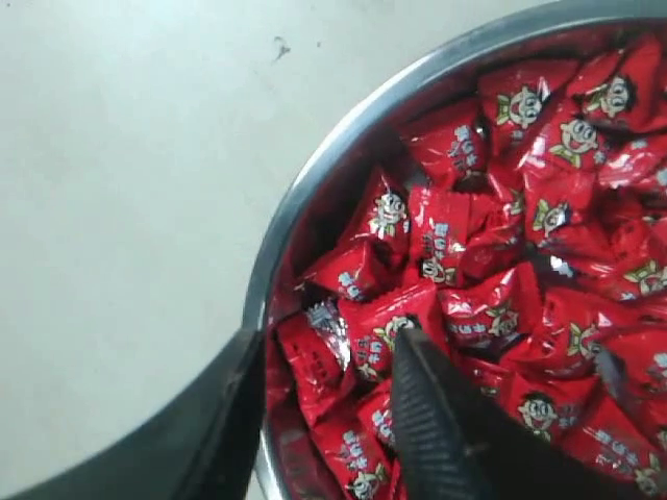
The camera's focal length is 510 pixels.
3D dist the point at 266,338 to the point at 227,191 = 6.6 centimetres
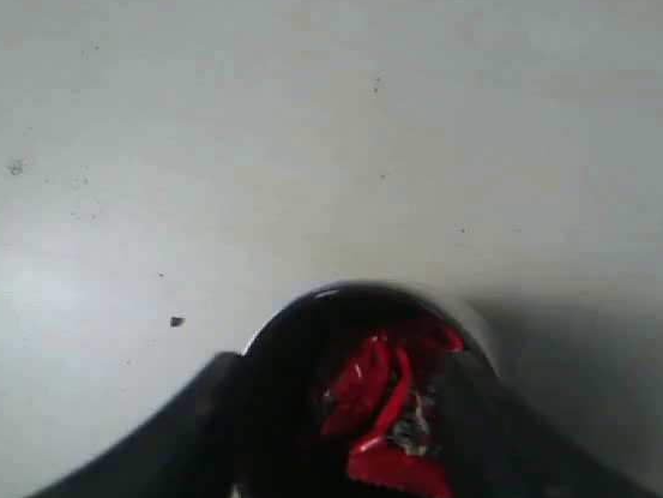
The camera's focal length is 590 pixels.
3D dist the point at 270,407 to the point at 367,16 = 15.8 centimetres
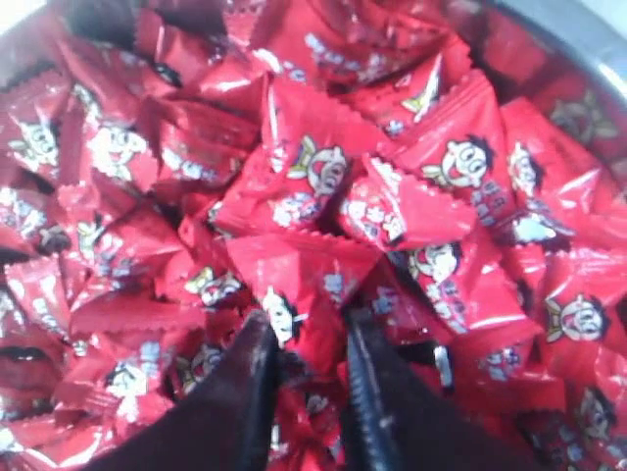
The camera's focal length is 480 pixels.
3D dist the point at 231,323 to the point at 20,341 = 7.0 centimetres
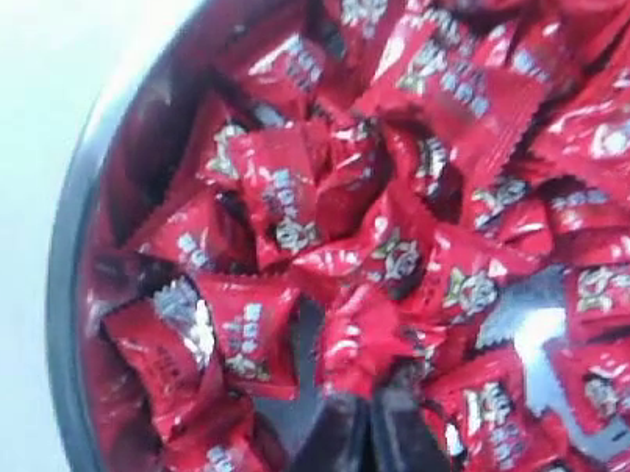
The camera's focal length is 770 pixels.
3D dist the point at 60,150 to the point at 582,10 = 15.4 centimetres
